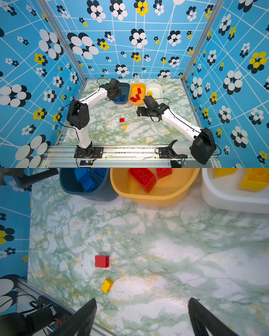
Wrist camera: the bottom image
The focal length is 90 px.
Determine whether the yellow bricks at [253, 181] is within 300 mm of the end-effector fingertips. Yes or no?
yes

